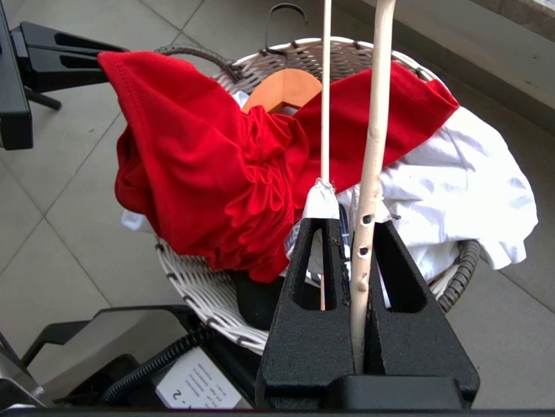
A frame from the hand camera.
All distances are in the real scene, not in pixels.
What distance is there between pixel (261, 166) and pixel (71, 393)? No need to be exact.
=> Somewhere around 46 cm.
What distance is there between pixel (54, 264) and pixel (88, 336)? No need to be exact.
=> Somewhere around 50 cm.
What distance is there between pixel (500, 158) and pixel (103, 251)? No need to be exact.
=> Somewhere around 92 cm.
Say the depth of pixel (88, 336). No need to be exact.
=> Close to 61 cm.
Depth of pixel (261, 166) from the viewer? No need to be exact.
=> It's 38 cm away.
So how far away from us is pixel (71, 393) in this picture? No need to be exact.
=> The camera is 57 cm from pixel (71, 393).
